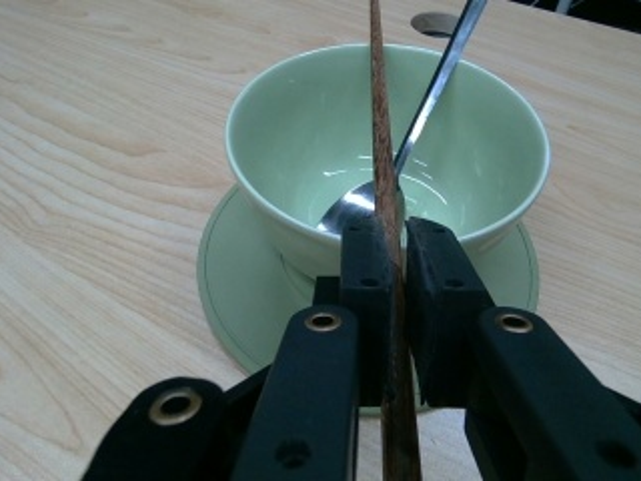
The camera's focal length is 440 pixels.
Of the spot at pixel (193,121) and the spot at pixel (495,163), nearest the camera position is the spot at pixel (495,163).
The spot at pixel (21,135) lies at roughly 28 cm from the camera.
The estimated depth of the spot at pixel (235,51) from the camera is 34 cm.
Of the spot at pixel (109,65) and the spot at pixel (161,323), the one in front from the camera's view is the spot at pixel (161,323).
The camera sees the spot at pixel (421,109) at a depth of 19 cm.
